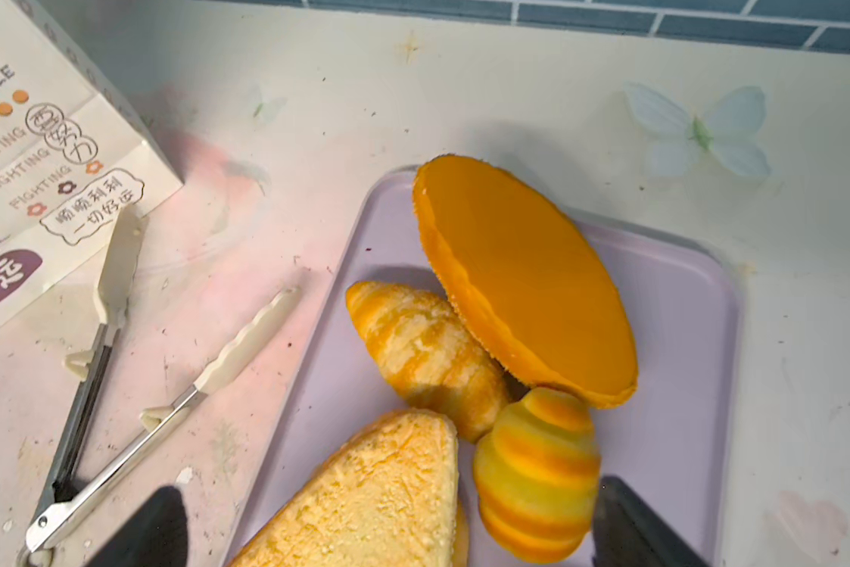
If a level laser beam moves upward across the image from its bottom, which of the triangle located at [350, 525] or the oval loaf located at [522, 281] does it cross first?
[a] the oval loaf [b] the triangle

b

If this photo were rotated 90 degrees clockwise, would the oval loaf located at [522, 281] be above or below the triangle located at [350, 525]?
[a] below [b] above

a

A bar sliding in from the right side of the image would reach which one last, the triangle located at [350, 525] or the oval loaf located at [522, 281]?
[a] the oval loaf [b] the triangle

b

